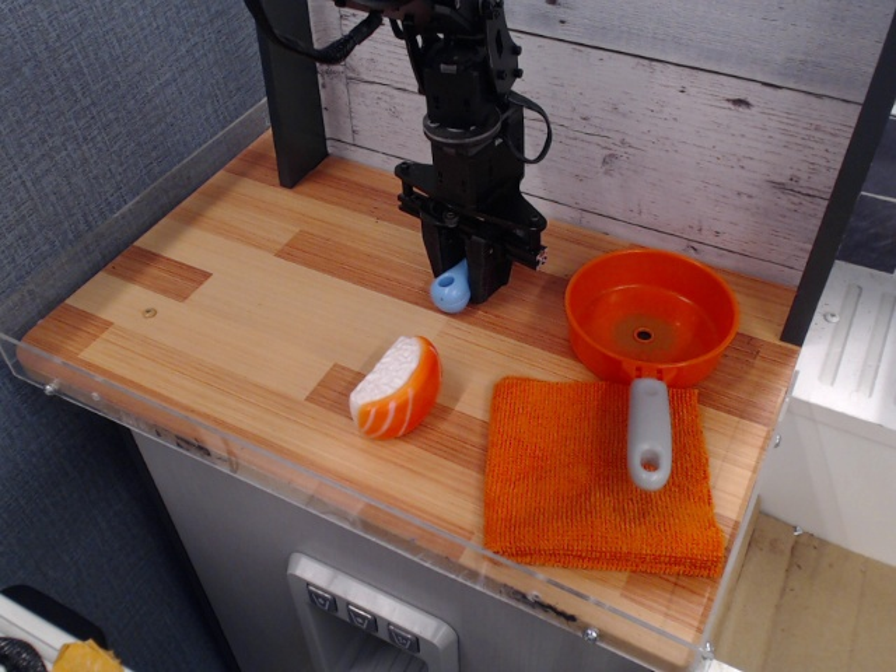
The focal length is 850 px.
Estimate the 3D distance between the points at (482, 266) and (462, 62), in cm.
11.4
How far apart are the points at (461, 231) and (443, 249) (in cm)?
1.9
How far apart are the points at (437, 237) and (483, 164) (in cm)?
6.0
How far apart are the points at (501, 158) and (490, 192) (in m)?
0.019
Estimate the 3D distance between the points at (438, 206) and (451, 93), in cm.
8.2
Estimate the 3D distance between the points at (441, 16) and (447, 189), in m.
0.115
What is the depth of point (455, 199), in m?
0.459
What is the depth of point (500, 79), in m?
0.412
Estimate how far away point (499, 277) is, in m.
0.498
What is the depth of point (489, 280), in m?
0.479
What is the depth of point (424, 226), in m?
0.486
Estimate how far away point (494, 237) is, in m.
0.460
